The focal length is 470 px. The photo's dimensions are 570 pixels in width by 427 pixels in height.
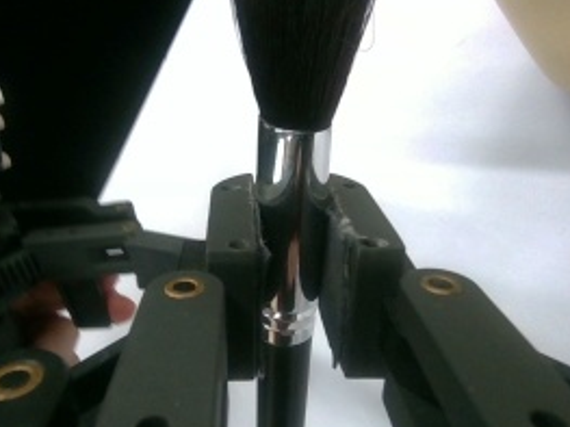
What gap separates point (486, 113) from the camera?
0.697ft

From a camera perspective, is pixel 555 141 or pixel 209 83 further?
pixel 209 83

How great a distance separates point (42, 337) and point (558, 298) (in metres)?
0.21

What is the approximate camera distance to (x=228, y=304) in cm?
8.1

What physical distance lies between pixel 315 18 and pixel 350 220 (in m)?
0.04

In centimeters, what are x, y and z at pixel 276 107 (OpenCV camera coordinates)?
(-0.2, -2.0, 8.8)

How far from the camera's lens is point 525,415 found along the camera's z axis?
53 millimetres

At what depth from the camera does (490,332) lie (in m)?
0.07

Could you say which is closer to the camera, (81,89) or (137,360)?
(137,360)

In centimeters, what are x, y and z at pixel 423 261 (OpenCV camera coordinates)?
(5.8, 2.0, 20.3)

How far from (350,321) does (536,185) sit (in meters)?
0.13

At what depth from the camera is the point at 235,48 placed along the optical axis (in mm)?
408

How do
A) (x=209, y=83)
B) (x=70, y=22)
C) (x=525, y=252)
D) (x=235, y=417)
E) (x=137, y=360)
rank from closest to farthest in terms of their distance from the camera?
(x=137, y=360) < (x=525, y=252) < (x=235, y=417) < (x=209, y=83) < (x=70, y=22)

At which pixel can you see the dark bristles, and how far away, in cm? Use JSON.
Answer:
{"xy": [302, 35], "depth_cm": 7.8}

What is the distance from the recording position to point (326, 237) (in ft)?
0.32

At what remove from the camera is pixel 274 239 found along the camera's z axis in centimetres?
9.8

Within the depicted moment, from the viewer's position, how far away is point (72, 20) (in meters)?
0.89

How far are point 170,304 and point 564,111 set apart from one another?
0.590 feet
